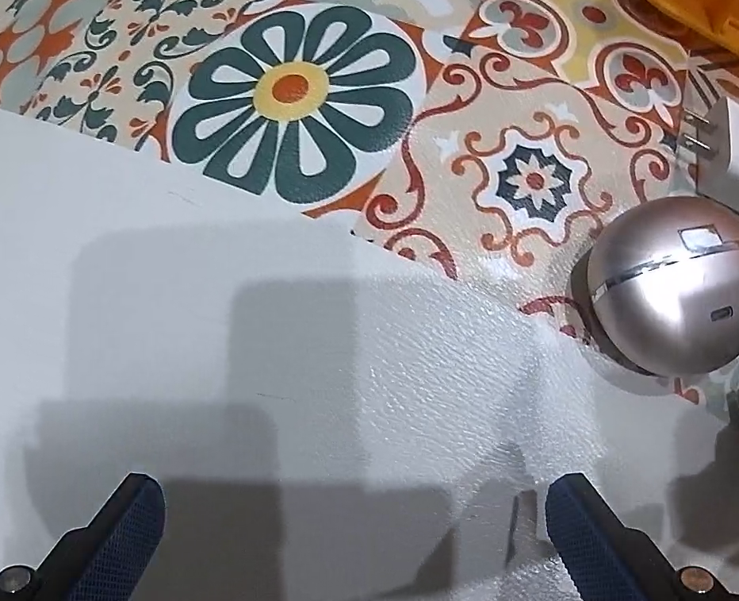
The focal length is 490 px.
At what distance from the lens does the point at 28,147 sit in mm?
177

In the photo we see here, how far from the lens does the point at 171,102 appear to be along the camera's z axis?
17.3cm

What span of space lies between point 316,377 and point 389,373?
0.070 ft

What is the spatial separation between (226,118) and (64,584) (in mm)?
157

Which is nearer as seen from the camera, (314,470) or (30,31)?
(314,470)

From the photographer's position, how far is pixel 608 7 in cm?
17.3

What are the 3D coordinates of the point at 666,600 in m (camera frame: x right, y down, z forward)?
(0.050, 0.048, 0.059)

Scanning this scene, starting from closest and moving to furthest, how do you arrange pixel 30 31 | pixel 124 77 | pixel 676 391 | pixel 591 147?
pixel 676 391 → pixel 591 147 → pixel 124 77 → pixel 30 31

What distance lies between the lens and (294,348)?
5.67 inches

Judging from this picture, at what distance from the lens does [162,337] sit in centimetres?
14.8

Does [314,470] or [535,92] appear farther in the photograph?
[535,92]

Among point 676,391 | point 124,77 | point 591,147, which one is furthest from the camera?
point 124,77

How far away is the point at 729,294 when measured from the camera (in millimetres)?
109

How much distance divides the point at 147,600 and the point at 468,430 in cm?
11.9

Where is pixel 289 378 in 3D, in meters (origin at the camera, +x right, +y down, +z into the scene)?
(-0.024, 0.023, 0.142)

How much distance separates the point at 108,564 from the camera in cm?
7.5

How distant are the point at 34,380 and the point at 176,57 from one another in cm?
14.3

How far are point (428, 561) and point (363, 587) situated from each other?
0.068 feet

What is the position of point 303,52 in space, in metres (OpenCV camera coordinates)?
(-0.025, -0.098, 0.174)

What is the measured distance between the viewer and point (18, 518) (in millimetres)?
136

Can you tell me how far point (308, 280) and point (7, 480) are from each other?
0.464 feet

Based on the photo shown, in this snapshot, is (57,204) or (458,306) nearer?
(458,306)

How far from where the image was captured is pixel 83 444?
14.2cm
